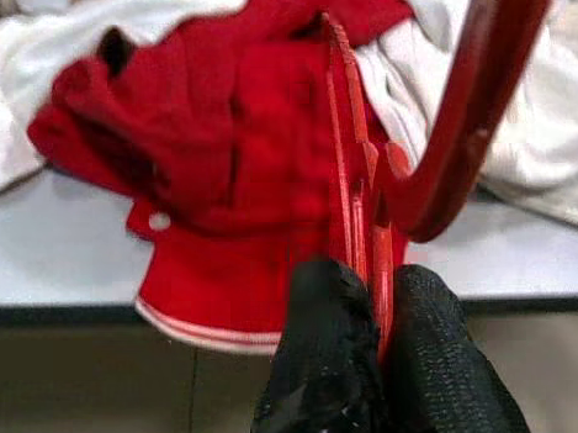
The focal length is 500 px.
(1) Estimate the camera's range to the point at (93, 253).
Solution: Estimated at 24.9 cm.
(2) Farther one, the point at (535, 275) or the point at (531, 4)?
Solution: It's the point at (535, 275).
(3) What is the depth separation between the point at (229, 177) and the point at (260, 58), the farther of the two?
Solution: It's 5.4 cm deeper.
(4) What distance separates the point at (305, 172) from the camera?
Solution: Maybe 24.3 cm.
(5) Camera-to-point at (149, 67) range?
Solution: The depth is 27.2 cm.
